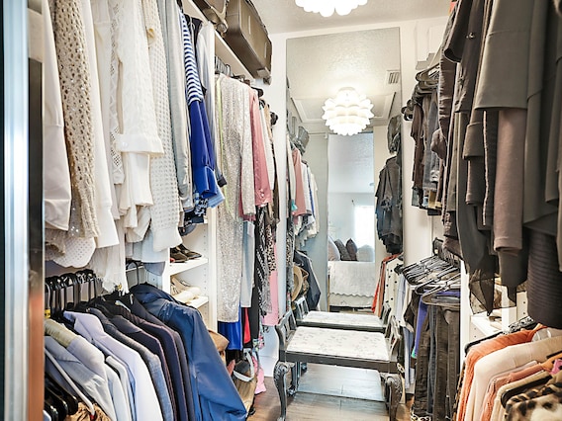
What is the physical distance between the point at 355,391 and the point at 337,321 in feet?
1.40

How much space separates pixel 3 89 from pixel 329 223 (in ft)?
7.73

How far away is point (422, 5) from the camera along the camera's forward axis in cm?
247

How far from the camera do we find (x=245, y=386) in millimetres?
2322

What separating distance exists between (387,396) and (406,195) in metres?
1.21

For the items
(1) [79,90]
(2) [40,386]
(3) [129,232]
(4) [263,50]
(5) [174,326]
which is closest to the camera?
(2) [40,386]

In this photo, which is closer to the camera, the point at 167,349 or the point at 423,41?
the point at 167,349

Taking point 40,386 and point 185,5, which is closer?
point 40,386

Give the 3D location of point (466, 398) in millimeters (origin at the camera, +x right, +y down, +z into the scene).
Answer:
(457, 464, 1012)

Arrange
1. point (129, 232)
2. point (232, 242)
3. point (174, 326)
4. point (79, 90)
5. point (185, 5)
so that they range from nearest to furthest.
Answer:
1. point (79, 90)
2. point (129, 232)
3. point (174, 326)
4. point (185, 5)
5. point (232, 242)

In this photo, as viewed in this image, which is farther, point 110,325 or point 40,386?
point 110,325

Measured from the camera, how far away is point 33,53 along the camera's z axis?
1.87ft

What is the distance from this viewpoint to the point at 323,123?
9.15ft

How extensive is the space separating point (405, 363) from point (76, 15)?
2.23 meters

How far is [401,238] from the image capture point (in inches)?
103

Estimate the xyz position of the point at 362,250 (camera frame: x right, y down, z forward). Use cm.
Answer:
(55, 27, 274)

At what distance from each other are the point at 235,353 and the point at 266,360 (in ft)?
1.81

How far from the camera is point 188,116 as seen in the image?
128 cm

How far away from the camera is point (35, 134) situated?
1.89 feet

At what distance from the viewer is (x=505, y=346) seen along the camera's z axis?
3.30ft

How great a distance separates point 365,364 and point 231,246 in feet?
3.05

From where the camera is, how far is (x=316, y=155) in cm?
282

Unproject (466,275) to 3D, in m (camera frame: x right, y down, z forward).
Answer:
(0.63, 0.22, 1.39)
